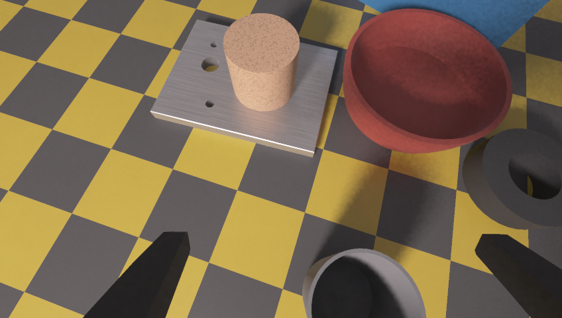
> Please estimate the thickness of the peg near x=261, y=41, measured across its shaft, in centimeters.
5
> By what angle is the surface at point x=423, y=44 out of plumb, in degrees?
17
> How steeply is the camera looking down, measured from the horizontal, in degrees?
70
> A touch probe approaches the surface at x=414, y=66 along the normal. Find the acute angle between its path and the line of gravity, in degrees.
0
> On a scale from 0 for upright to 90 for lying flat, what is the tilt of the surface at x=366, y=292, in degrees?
90
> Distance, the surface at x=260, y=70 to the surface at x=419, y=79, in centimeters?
13
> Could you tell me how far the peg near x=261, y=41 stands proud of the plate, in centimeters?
4
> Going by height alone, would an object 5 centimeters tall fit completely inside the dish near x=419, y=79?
no
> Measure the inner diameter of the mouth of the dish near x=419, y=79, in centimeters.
10
